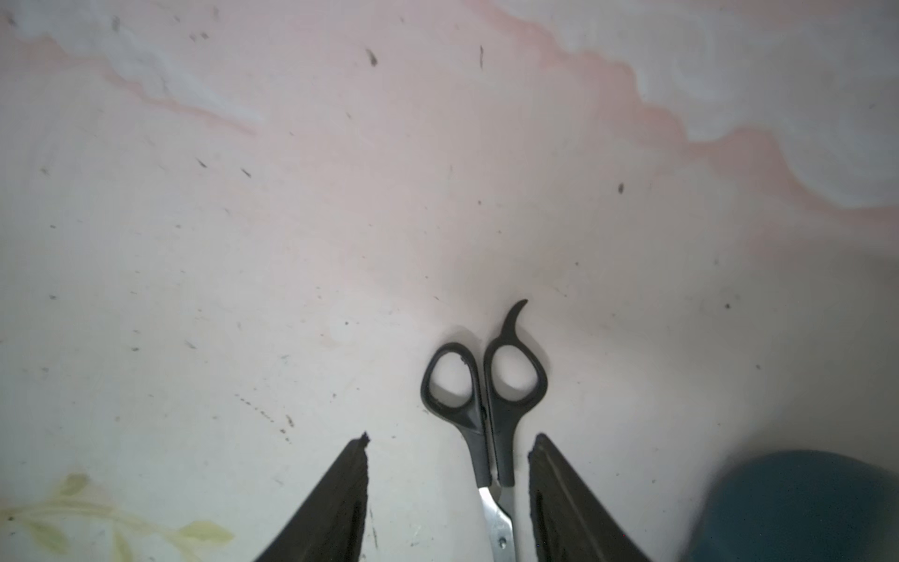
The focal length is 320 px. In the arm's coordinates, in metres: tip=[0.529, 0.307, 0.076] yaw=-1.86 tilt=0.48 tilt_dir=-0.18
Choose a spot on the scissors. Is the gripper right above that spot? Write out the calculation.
Scissors: pixel (488, 414)
Spot straight below the gripper: (453, 398)
Offset right in the image ≈ 0.016 m
Offset up in the image ≈ -0.005 m
Image right, in the arm's axes = (cos(yaw), sin(yaw)) = (cos(-1.86), sin(-1.86)) = (-0.285, -0.958)
Image up, in the arm's axes = (-sin(yaw), cos(yaw)) = (0.958, -0.285)
Move = offset right × image right + offset up × image up = 0.016 × (-0.285, -0.958) + (-0.005) × (0.958, -0.285) = (-0.009, -0.014) m
New position = tip + move = (0.529, 0.307) + (-0.009, -0.014) = (0.520, 0.293) m
Distance to move = √((-0.009)² + (-0.014)²) = 0.017 m
Lined up (within 0.02 m)? 0.017 < 0.02, so yes
